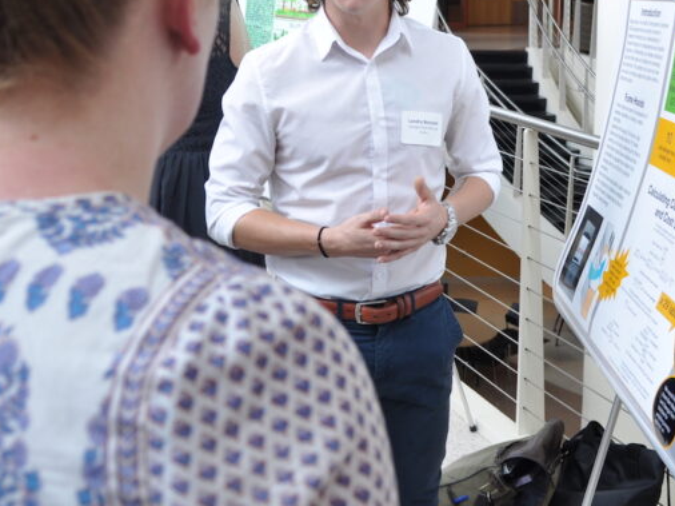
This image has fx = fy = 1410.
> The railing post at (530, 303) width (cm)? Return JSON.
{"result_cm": 5.5}
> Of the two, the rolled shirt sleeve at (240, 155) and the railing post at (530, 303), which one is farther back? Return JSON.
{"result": "railing post"}
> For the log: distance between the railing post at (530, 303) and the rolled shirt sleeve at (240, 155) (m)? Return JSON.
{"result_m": 1.391}
